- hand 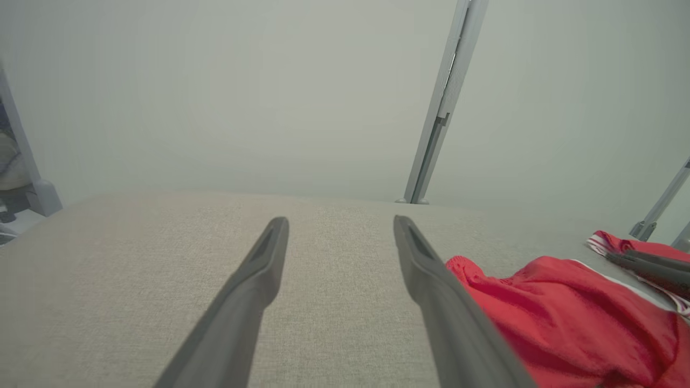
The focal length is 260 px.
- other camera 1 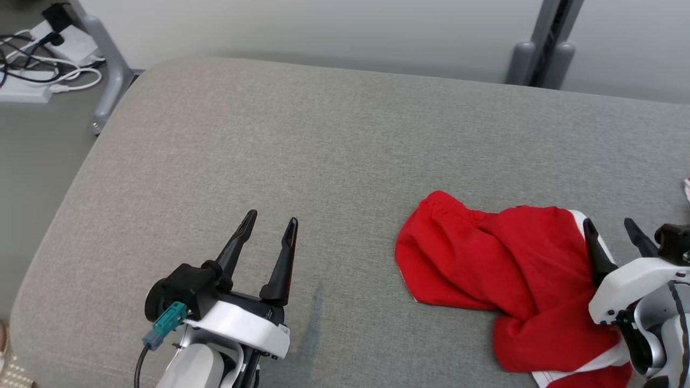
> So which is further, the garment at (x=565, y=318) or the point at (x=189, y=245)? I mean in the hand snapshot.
The point at (x=189, y=245).
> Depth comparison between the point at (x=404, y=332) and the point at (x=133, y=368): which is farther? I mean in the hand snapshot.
The point at (x=404, y=332).
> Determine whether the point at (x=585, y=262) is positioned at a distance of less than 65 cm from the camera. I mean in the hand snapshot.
Yes.
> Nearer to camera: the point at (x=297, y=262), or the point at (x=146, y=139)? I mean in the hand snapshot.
The point at (x=297, y=262).
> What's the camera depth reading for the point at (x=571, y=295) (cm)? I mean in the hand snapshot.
About 22.9 cm.
